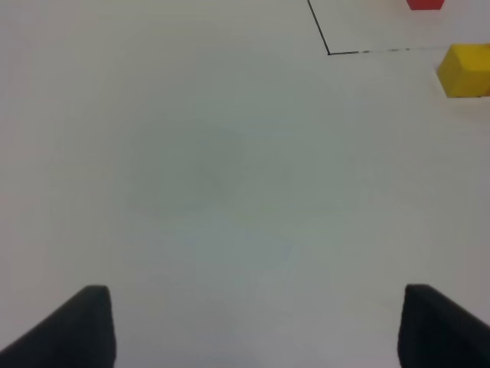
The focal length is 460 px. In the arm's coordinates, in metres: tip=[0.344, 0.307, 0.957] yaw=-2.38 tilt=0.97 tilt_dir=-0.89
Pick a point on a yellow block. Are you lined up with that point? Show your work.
Yellow block: at (463, 72)
Spot straight below the gripper: below the picture
Offset right in the picture ≈ 0.233 m
Offset up in the picture ≈ 0.303 m
Picture right, in the arm's axes = (cos(yaw), sin(yaw)) = (cos(-2.38), sin(-2.38)) = (-0.724, -0.690)
Picture up, in the arm's axes = (-sin(yaw), cos(yaw)) = (0.690, -0.724)
Move = offset right * picture right + offset up * picture up = 0.233 * (-0.724, -0.690) + 0.303 * (0.690, -0.724) = (0.040, -0.380) m
New position = tip + move = (0.344, 0.307) + (0.040, -0.380) = (0.384, -0.073) m
Length of the move = sqrt(0.040^2 + (-0.380)^2) = 0.382 m
Lined up (within 0.02 m)? 0.382 >= 0.02, so no
